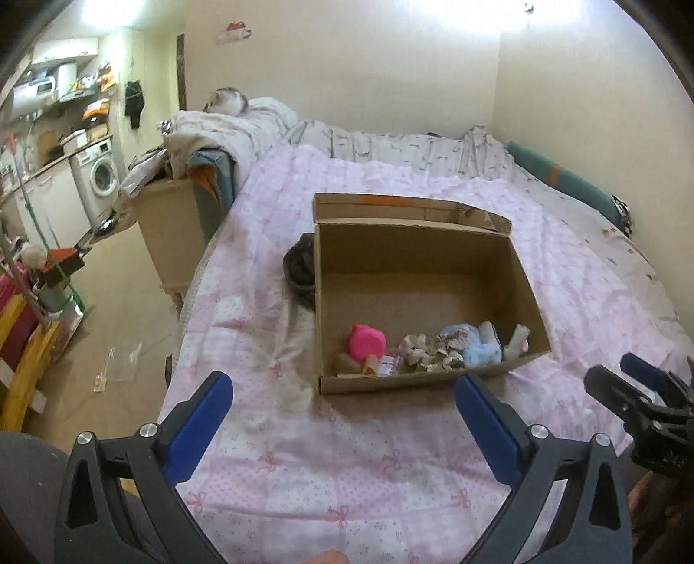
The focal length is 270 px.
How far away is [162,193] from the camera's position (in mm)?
664

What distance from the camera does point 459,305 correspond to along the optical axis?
15.42 inches

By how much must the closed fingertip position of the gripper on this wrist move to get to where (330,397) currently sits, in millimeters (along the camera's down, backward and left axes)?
(84, -165, 16)

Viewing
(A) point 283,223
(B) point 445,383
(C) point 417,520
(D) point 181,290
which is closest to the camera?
(C) point 417,520

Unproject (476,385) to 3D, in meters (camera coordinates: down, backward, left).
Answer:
(0.036, -0.093, -0.053)

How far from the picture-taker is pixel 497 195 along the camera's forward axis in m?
0.858

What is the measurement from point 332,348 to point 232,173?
45.4 cm

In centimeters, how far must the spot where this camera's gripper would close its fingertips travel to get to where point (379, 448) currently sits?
17.6

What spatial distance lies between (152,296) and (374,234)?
1.266 metres

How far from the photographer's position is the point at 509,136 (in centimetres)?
130.3

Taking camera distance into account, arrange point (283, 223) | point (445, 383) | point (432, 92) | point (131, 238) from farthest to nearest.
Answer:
1. point (131, 238)
2. point (432, 92)
3. point (283, 223)
4. point (445, 383)

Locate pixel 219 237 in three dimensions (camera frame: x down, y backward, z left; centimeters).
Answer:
(-12.0, -49.9, 25.6)

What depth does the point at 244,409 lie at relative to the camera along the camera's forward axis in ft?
0.869

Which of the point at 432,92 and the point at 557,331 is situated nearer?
the point at 557,331

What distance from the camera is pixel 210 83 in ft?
3.672

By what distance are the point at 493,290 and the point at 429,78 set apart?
66.53 inches

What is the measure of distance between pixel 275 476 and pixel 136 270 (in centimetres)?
161.7

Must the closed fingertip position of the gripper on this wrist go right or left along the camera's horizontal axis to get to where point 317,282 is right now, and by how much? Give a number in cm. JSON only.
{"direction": "left", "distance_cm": 2.7}

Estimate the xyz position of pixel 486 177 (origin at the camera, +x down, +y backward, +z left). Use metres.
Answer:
(-0.568, -1.069, -0.690)

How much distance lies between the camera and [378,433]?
0.260 meters

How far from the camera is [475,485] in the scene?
0.693ft

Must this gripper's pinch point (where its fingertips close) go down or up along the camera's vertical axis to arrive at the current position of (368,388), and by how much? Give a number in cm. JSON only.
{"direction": "down", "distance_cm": 6.8}

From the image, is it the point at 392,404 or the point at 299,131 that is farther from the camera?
the point at 299,131

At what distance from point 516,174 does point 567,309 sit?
1.120 meters

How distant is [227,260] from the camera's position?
1.484ft

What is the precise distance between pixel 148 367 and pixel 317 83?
1.746 meters
